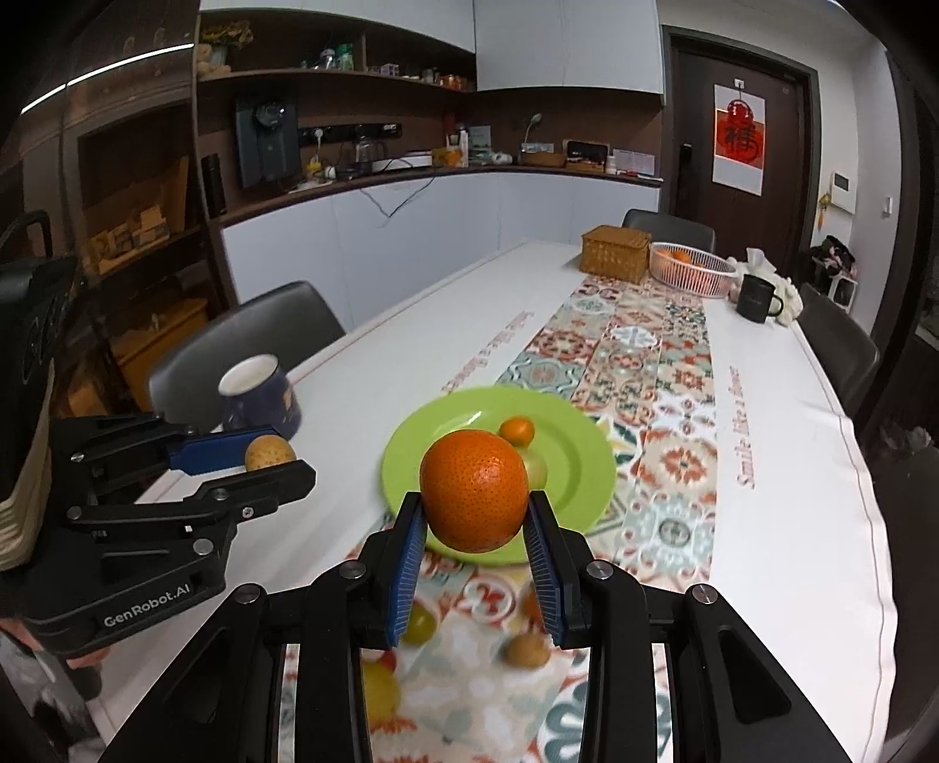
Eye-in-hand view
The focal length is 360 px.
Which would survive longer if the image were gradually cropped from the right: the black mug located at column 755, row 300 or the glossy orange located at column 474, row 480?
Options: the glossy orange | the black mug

the glossy orange

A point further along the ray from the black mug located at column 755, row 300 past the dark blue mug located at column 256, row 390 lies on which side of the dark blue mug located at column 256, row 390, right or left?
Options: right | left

left

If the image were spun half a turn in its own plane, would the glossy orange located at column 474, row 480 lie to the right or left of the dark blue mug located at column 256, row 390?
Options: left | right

left

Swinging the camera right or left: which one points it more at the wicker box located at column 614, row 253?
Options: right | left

right

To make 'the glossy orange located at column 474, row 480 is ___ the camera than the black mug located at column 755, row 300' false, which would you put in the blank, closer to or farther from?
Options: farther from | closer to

farther from

